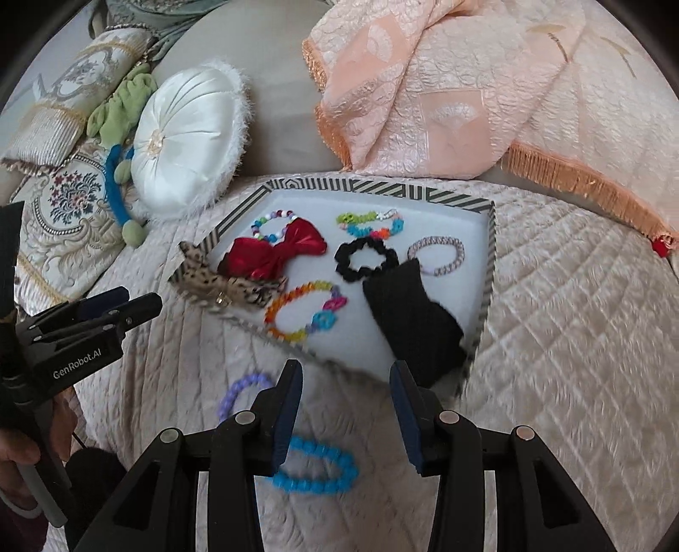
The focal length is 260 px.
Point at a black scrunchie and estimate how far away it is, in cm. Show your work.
Pixel: (343, 255)
Edge pixels: (337, 265), (392, 249)
Span in the image = sqrt((392 - 337)**2 + (265 - 249)**2) = 57 px
Physical span ~ 5.8 cm
Depth = focal length * physical span / span in the image = 260 * 5.8 / 57 = 26.5 cm
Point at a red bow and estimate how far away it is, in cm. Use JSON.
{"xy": [253, 259], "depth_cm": 26.6}
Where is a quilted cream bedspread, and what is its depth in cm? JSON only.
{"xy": [536, 364], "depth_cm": 16.6}
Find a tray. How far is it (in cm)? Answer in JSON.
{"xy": [354, 344], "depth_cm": 21.3}
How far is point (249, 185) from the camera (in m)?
0.50
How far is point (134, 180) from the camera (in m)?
0.45
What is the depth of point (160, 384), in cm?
22.2
